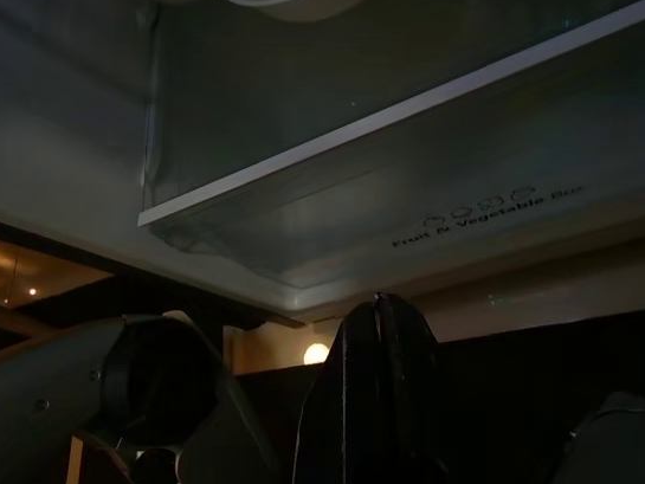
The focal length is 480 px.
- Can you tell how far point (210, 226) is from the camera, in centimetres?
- 36.7 cm
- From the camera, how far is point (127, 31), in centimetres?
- 41.5 cm
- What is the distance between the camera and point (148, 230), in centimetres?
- 36.5 cm
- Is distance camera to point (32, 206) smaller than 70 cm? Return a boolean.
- True
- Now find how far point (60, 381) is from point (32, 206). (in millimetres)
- 105 mm
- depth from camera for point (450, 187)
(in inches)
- 14.4 in
